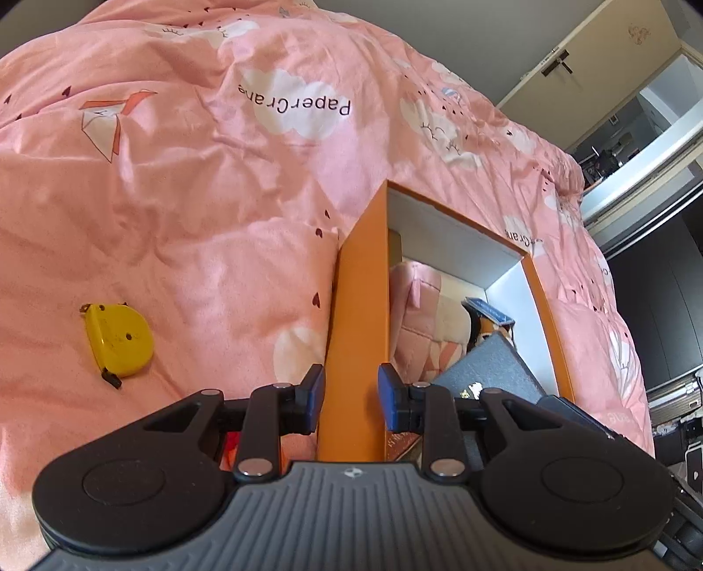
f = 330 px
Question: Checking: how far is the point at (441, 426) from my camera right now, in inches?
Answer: approximately 3.0 in

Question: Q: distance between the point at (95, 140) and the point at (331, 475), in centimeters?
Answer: approximately 32.3 cm

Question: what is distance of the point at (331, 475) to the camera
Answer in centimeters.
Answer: approximately 5.8 cm

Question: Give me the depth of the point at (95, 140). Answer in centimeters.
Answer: approximately 20.3 cm

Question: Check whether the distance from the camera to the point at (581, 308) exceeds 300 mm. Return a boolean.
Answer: true

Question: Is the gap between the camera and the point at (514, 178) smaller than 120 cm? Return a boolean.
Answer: true

